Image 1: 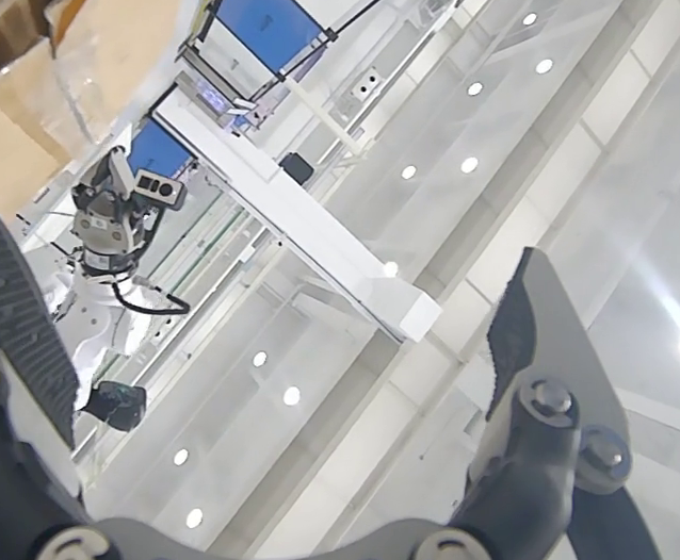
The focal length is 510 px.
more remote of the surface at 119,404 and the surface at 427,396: surface at 427,396
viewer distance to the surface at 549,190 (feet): 18.5
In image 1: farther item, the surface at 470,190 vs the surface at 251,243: surface at 251,243
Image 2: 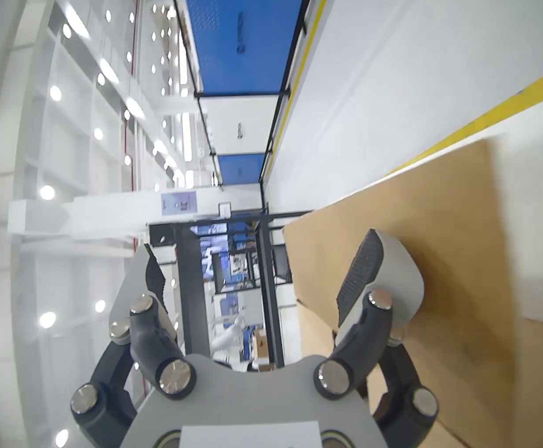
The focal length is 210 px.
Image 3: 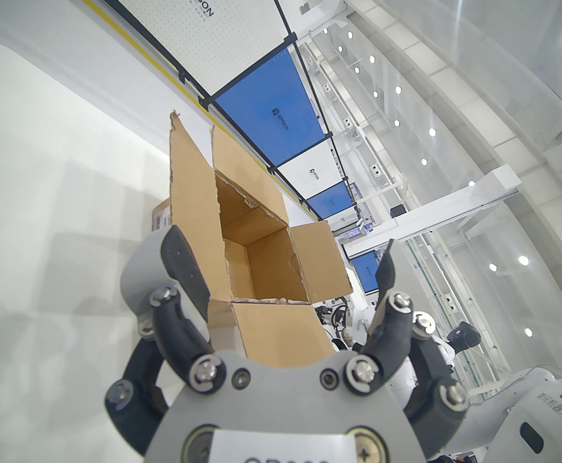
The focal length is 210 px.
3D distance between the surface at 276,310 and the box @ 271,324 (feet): 0.1
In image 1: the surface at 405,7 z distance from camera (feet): 19.4
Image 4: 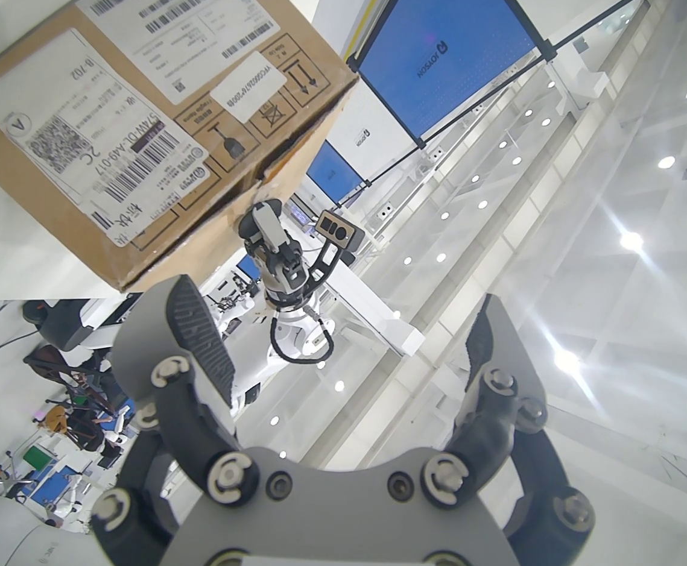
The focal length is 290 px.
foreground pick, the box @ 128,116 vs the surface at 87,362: box @ 128,116
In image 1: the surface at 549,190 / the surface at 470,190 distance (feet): 2.6
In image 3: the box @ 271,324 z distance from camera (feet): 1.0
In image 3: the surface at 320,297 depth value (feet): 1.8
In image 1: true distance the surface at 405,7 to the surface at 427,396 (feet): 14.7
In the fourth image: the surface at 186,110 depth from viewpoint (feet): 0.6
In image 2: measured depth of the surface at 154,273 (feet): 0.3
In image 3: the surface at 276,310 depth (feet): 1.1
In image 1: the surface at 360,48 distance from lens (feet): 20.0
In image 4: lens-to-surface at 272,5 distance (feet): 0.6
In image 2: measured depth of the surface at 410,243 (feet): 0.3
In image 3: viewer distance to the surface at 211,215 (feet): 1.0
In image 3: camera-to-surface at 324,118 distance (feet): 9.0
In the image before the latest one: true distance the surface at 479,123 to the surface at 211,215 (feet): 19.0
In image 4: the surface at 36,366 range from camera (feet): 7.3
